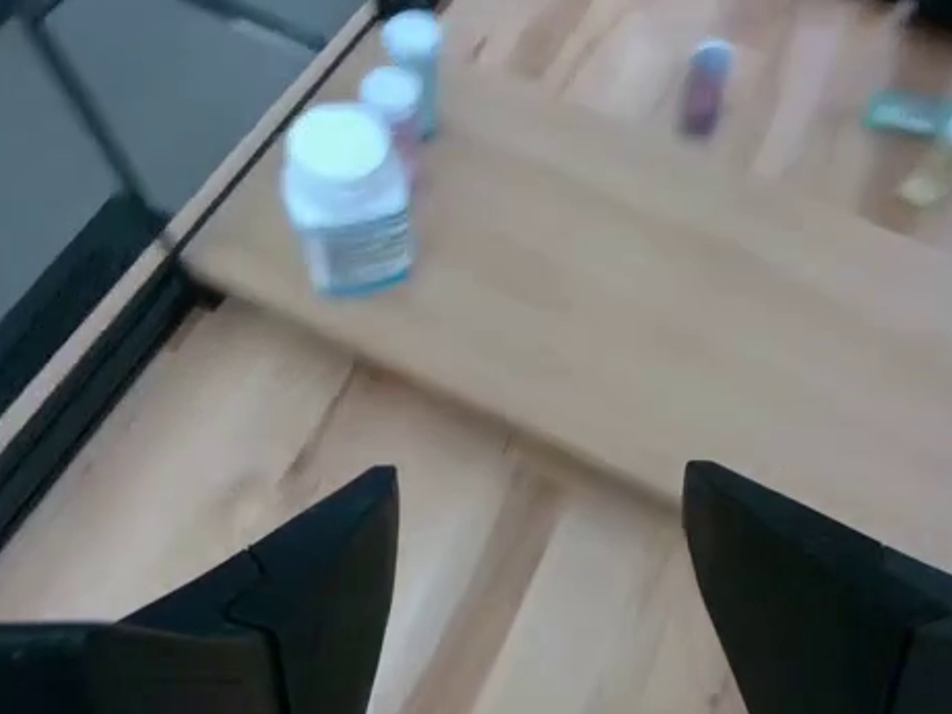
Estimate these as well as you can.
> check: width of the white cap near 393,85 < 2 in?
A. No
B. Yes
B
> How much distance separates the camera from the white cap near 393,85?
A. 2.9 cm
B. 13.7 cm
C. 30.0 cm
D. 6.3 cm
C
